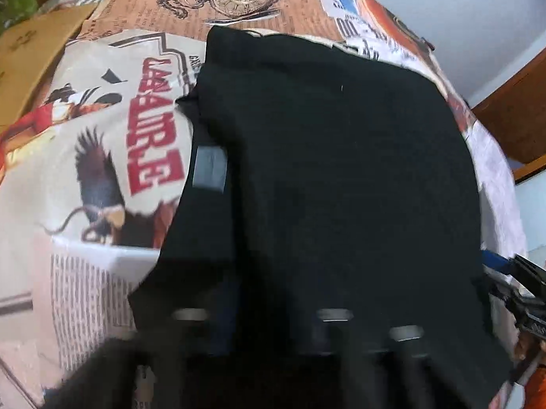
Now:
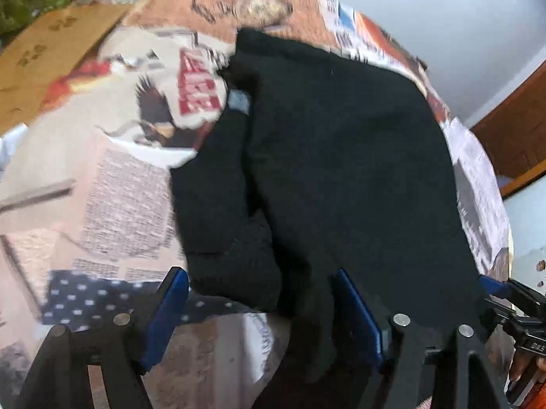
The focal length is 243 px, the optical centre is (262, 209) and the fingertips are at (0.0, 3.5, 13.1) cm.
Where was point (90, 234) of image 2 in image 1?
[65, 355]
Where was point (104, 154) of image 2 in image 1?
[51, 261]
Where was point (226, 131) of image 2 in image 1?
[197, 227]
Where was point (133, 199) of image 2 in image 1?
[96, 317]
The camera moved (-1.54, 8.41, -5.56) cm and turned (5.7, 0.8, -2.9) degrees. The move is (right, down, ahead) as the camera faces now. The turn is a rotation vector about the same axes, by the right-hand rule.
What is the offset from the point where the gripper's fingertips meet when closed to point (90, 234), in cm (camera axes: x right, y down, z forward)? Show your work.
In image 1: (65, 355)
Lens distortion: too large to triangulate
Depth ≈ 14.4 cm
Right of the camera ≈ -12.5 cm
Down from the camera ≈ 1.8 cm
Offset = (right, down, depth) - fingertips = (-12.5, 1.8, 14.4) - (0.0, 3.5, 13.1) = (-12.5, -1.7, 1.3) cm
Would closing now pinch that exact spot? no
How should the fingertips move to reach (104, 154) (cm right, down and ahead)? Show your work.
In image 1: (51, 261)
Lens distortion: too large to triangulate
Depth ≈ 16.6 cm
Right of the camera ≈ -13.1 cm
Down from the camera ≈ -4.6 cm
Offset = (right, down, depth) - fingertips = (-13.1, -4.6, 16.6) - (0.0, 3.5, 13.1) = (-13.1, -8.1, 3.5) cm
Would closing now pinch that exact spot? no
